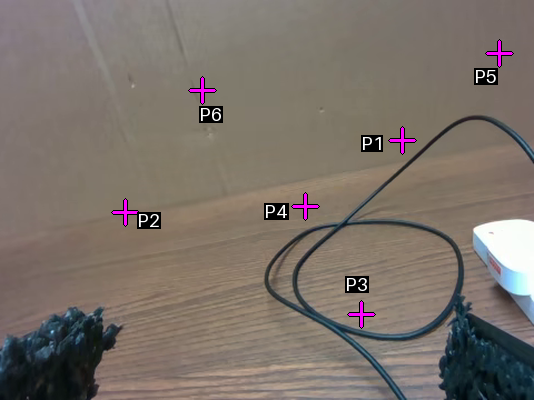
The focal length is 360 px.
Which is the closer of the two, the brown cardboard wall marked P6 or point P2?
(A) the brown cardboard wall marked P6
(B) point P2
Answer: A
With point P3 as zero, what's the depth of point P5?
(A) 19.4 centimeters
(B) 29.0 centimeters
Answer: A
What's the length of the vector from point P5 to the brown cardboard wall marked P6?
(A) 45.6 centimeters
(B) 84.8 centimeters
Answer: A
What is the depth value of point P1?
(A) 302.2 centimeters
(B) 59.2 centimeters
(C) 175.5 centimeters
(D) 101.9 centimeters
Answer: B
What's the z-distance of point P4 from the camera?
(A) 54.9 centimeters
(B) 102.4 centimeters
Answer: A
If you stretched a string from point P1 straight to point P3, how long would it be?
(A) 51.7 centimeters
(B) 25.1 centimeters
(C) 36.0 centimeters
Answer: C
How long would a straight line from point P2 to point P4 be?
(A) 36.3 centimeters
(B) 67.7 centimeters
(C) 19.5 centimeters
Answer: A
